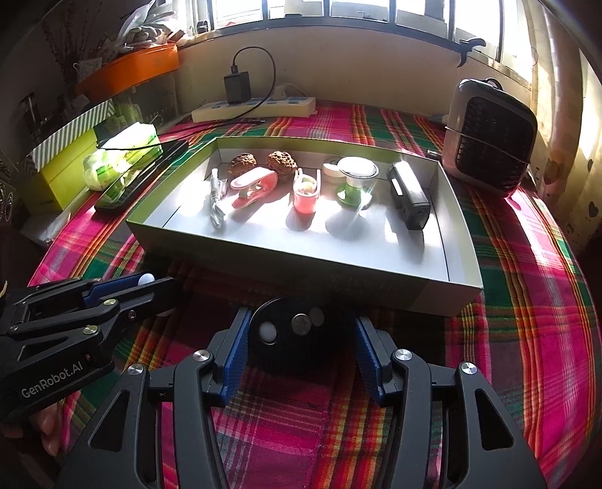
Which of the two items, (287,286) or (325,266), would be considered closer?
(325,266)

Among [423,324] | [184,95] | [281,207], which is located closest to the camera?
[423,324]

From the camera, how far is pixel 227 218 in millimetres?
186

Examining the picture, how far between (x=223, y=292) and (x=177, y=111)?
0.585 metres

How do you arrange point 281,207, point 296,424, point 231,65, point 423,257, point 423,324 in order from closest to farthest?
point 296,424
point 423,324
point 423,257
point 281,207
point 231,65

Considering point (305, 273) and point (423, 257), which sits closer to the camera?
point (305, 273)

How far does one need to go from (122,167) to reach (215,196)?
0.218 metres

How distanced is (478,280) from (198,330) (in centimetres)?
16.6

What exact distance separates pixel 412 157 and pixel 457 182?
0.308 ft

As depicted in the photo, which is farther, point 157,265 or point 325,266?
point 157,265

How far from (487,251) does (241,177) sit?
0.228 m

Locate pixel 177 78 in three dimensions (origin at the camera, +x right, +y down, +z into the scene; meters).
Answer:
(-0.316, -0.452, 0.410)

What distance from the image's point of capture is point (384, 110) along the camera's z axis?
41.2 cm

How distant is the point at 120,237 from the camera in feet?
0.603

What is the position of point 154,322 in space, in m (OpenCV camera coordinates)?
(-0.097, 0.047, 0.129)

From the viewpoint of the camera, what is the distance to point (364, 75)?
0.384 meters

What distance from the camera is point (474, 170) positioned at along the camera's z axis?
202mm

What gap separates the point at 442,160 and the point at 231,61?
508 mm

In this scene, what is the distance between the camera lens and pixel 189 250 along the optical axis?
0.140 metres

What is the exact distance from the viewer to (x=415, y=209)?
155mm

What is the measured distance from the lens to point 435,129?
0.359 meters

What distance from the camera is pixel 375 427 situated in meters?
0.088

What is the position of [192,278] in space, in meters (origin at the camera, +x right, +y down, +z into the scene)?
(-0.075, 0.018, 0.150)
